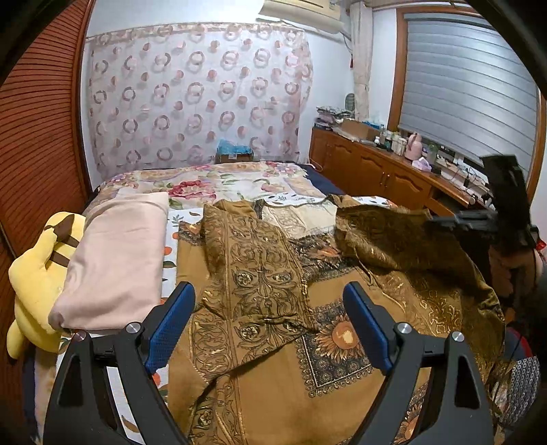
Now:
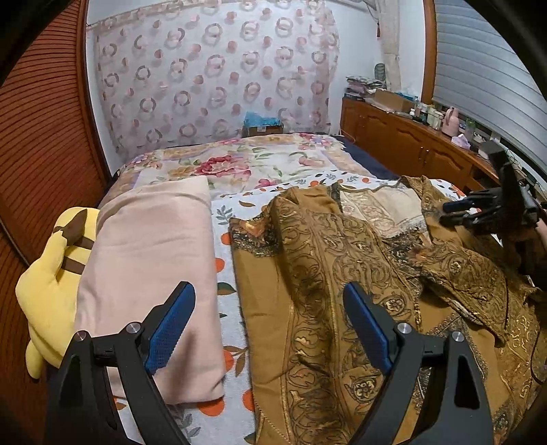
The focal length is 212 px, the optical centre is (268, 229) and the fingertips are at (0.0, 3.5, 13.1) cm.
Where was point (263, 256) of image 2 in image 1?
[196, 245]
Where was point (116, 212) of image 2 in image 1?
[102, 212]
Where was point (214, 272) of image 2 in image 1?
[162, 252]
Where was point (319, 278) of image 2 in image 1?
[221, 253]
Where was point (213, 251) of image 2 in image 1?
[164, 240]
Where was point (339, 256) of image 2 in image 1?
[240, 241]
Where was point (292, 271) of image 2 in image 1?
[208, 251]
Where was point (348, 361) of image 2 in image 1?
[238, 311]
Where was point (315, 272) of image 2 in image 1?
[219, 250]
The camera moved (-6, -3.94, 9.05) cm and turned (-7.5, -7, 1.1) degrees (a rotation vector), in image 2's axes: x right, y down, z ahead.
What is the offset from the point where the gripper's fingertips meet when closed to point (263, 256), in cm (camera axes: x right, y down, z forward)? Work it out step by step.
In image 1: (196, 245)
Lens distortion: too large to triangulate
Estimated depth: about 19.7 cm
Right of the camera = (x - centre x) * depth / focal length = (263 - 268) * 19.7 / 212 = -0.5 cm
Down from the camera = (y - centre y) * depth / focal length = (256 - 229) * 19.7 / 212 = 2.5 cm
From the fingertips = (right, down, depth) - fingertips = (-0.5, 2.5, 19.7) - (0.0, 3.5, 13.1) = (-0.5, -1.0, 6.6) cm
Would the fingertips close on that exact spot? no
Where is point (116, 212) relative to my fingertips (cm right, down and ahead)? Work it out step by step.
In image 1: (102, 212)
Lens distortion: too large to triangulate
Estimated depth: about 20.7 cm
Right of the camera: about -18.2 cm
Down from the camera: about -2.1 cm
From the fingertips = (right, down, depth) - fingertips = (-18.2, -2.1, 20.7) - (0.0, 3.5, 13.1) = (-18.2, -5.6, 7.6) cm
Would the fingertips close on that exact spot? no
